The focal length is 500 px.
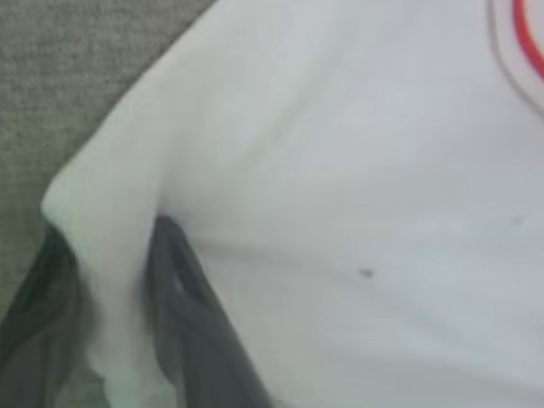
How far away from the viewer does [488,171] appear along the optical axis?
0.401 feet

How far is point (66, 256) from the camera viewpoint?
8.2 centimetres

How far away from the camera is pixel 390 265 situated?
0.376ft

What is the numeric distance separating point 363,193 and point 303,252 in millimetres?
18

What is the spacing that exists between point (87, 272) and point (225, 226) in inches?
1.14

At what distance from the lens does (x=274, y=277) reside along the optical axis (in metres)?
0.106

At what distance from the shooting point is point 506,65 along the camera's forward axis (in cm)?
12.1

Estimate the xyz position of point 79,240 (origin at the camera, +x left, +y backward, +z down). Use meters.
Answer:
(0.034, -0.085, 0.007)

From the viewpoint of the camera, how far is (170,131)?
0.092 meters

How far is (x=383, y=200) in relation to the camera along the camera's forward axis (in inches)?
4.48

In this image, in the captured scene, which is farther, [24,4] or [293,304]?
[293,304]

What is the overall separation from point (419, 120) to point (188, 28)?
5.4 centimetres

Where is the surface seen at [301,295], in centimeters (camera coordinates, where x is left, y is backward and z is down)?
(-0.5, -10.8, 1.9)

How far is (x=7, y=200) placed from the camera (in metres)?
0.080

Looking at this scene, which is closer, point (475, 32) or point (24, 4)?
point (24, 4)

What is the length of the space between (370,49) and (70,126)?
2.47 inches

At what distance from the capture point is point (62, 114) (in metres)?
0.082

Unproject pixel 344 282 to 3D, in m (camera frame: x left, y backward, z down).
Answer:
(-0.014, -0.111, 0.016)

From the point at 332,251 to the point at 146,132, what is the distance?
47 millimetres

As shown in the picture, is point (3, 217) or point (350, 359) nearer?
point (3, 217)
